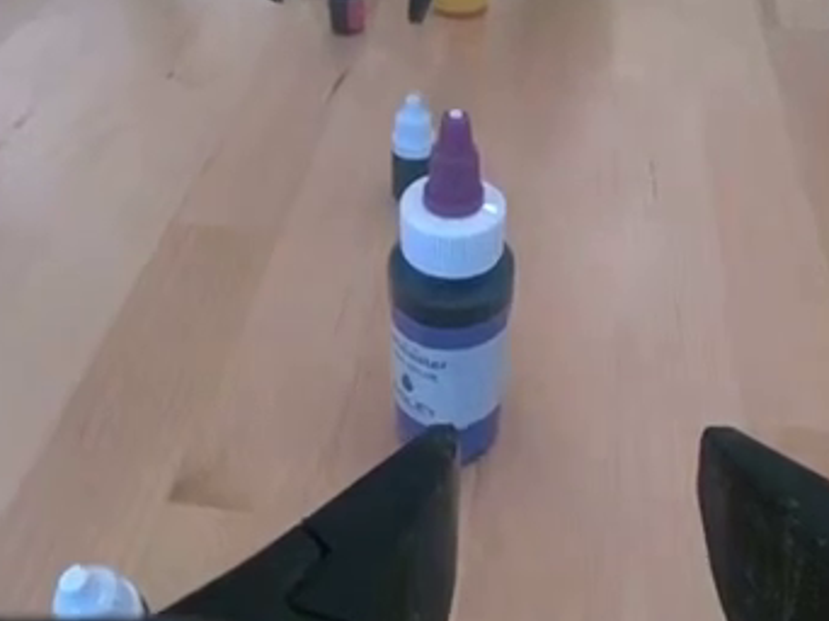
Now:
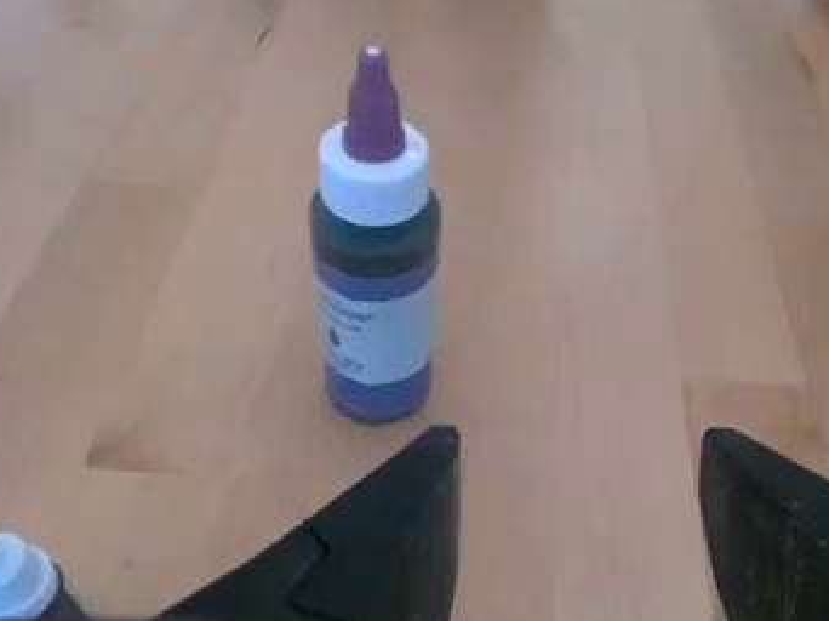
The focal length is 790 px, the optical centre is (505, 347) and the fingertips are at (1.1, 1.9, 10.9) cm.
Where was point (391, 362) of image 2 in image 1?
[462, 408]
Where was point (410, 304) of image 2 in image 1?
[483, 353]
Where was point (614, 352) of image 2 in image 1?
[679, 399]
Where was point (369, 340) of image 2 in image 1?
[442, 387]
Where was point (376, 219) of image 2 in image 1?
[453, 272]
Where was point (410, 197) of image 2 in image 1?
[486, 251]
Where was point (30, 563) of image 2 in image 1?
[121, 597]
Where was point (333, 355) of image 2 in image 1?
[405, 399]
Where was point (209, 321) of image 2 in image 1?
[286, 363]
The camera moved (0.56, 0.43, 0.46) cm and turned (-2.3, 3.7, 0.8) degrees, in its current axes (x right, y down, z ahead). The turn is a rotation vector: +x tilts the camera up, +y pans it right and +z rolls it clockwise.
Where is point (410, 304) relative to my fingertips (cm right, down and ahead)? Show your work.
Match in image 1: (483, 353)
Lens distortion: small
Corrected for the turn = (483, 353) rotated by (2.3, -3.7, -0.8) degrees = (432, 322)
Disparity in x = 432 − 410 = 22 px
Pixels from centre = 432 − 505 = -73 px
Depth = (focal length × move right − pixels from centre × move ahead) / disparity = (790 × 0.56 − (-73) × 0.46) / 22 = (442.4 − (-33.58)) / 22 = 475.98 / 22 = 21.6 cm
Right of the camera = (x − centre x) × depth / focal length = (410 − 505) × 21.6 / 790 = -2.6 cm
Down from the camera = (y − centre y) × depth / focal length = (304 − 347) × 21.6 / 790 = -1.2 cm
Offset = (right, down, depth) − fingertips = (-2.6, -1.2, 21.6) − (1.1, 1.9, 10.9) = (-3.7, -3.1, 10.7) cm
Between the fingers? no
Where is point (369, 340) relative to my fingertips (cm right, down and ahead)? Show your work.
Match in image 1: (442, 387)
Lens distortion: small
Corrected for the turn = (442, 387) rotated by (2.3, -3.7, -0.8) degrees = (391, 357)
Disparity in x = 391 − 369 = 22 px
Pixels from centre = 391 − 505 = -114 px
Depth = (focal length × move right − pixels from centre × move ahead) / disparity = (790 × 0.56 − (-114) × 0.46) / 22 = (442.4 − (-52.44)) / 22 = 494.84 / 22 = 22.5 cm
Right of the camera = (x − centre x) × depth / focal length = (369 − 505) × 22.5 / 790 = -3.9 cm
Down from the camera = (y − centre y) × depth / focal length = (340 − 347) × 22.5 / 790 = -0.2 cm
Offset = (right, down, depth) − fingertips = (-3.9, -0.2, 22.5) − (1.1, 1.9, 10.9) = (-5.0, -2.1, 11.6) cm
Between the fingers? no
